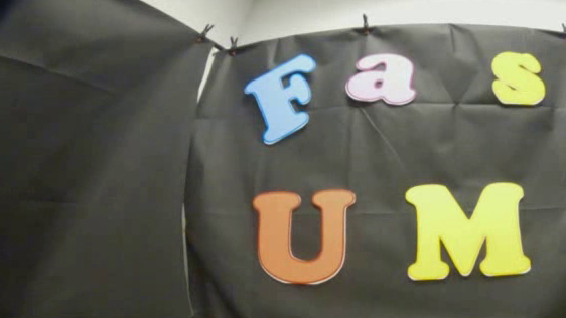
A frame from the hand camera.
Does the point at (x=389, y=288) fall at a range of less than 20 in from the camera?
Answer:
No.
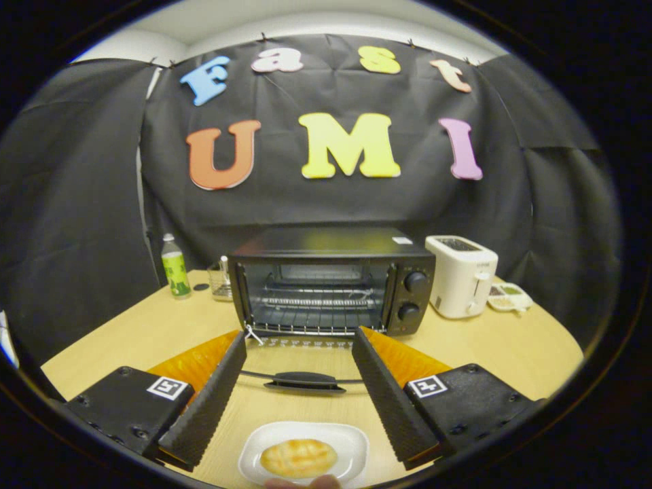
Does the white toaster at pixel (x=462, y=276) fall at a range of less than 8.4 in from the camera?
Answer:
No.
